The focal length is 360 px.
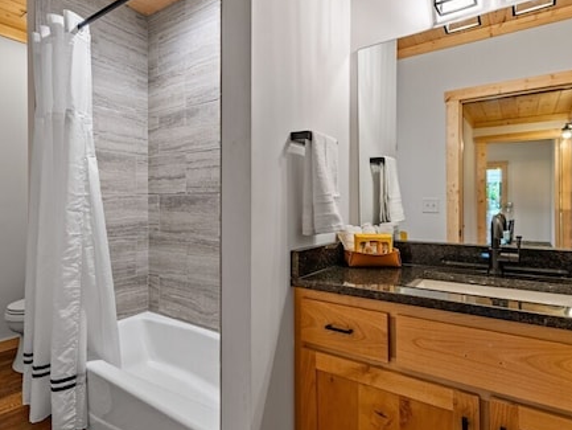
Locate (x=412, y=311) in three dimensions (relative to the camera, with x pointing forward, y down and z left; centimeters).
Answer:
(110, 27, -35)

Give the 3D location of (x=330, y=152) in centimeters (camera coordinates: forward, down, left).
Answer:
(141, -24, -16)

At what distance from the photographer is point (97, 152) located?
2.20 meters

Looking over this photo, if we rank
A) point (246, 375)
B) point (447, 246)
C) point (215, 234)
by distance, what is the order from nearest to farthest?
point (246, 375), point (447, 246), point (215, 234)

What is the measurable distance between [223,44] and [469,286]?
1.17 m

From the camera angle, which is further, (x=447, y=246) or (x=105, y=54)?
(x=105, y=54)

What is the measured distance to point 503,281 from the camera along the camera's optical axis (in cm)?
138

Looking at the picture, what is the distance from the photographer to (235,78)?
44.8 inches

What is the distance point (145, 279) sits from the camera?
254 centimetres

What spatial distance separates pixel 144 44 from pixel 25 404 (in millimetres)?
2413

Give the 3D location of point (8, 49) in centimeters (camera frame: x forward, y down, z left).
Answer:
(257, -128, 216)

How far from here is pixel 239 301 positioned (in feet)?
3.75

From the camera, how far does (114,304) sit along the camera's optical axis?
195 centimetres

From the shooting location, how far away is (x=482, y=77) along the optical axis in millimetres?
1559

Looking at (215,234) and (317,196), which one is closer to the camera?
(317,196)

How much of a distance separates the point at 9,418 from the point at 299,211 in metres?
1.96

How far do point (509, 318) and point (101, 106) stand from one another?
7.69 ft

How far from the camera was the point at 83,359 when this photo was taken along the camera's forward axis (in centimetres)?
180

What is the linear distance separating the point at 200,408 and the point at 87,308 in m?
0.80

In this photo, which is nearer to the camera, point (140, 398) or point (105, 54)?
point (140, 398)

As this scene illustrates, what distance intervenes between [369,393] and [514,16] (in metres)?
1.45

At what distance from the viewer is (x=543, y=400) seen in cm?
95

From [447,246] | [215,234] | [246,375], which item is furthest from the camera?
[215,234]
